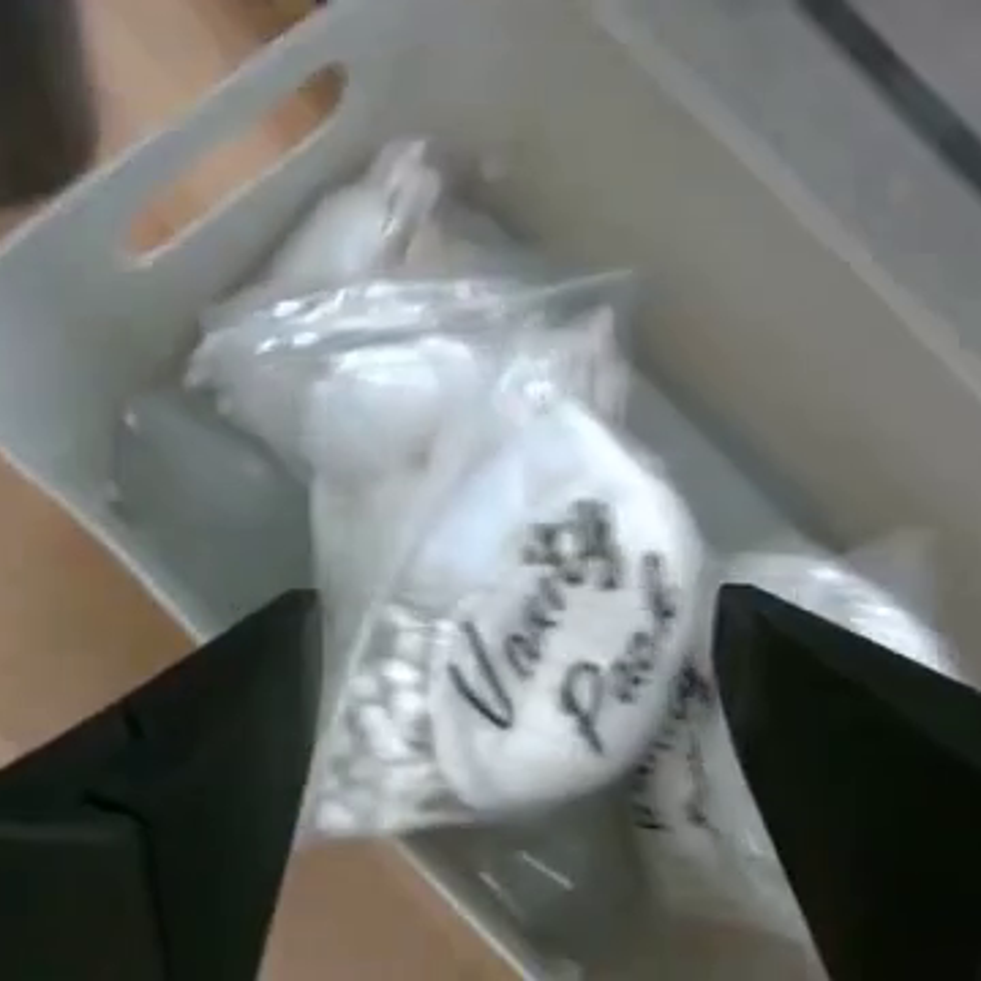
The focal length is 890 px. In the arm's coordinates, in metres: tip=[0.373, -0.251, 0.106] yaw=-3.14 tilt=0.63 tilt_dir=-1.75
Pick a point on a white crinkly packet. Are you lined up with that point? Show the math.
White crinkly packet: at (513, 641)
Where the gripper would land if lowered vertically: (480, 660)
Offset right in the image ~ 0.006 m
Offset up in the image ~ 0.003 m
Image right, in the arm's axes = (cos(yaw), sin(yaw)) = (cos(-3.14), sin(-3.14)) = (-1.000, -0.002)
Image up, in the arm's axes = (-sin(yaw), cos(yaw)) = (0.002, -1.000)
Move = offset right * image right + offset up * image up = 0.006 * (-1.000, -0.002) + 0.003 * (0.002, -1.000) = (-0.006, -0.003) m
Goal = tip + move = (0.373, -0.251) + (-0.006, -0.003) = (0.367, -0.254) m
Length of the move = sqrt((-0.006)**2 + (-0.003)**2) = 0.007 m
Lined up (within 0.02 m)? 0.007 < 0.02, so yes
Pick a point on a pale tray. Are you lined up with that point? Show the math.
Pale tray: at (107, 303)
Where the gripper would land if lowered vertically: (480, 660)
Offset right in the image ~ -0.070 m
Offset up in the image ~ 0.066 m
Image right, in the arm's axes = (cos(yaw), sin(yaw)) = (cos(-3.14), sin(-3.14)) = (-1.000, -0.002)
Image up, in the arm's axes = (-sin(yaw), cos(yaw)) = (0.002, -1.000)
Move = offset right * image right + offset up * image up = -0.070 * (-1.000, -0.002) + 0.066 * (0.002, -1.000) = (0.070, -0.066) m
Goal = tip + move = (0.373, -0.251) + (0.070, -0.066) = (0.443, -0.317) m
Length of the move = sqrt(0.070**2 + (-0.066)**2) = 0.096 m
Lined up (within 0.02 m)? 0.096 >= 0.02, so no
